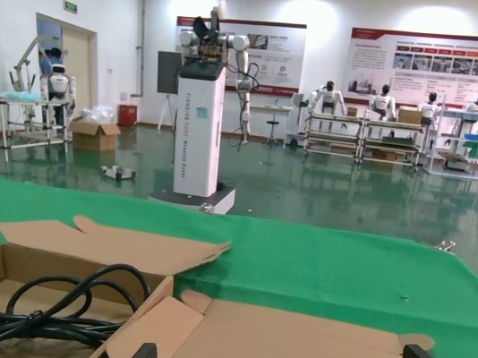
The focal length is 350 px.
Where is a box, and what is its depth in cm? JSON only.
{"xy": [91, 137], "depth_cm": 509.9}
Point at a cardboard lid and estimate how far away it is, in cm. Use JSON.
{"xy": [158, 254], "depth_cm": 56.0}
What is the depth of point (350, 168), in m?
5.61
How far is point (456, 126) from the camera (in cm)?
587.4
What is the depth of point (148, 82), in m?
6.98
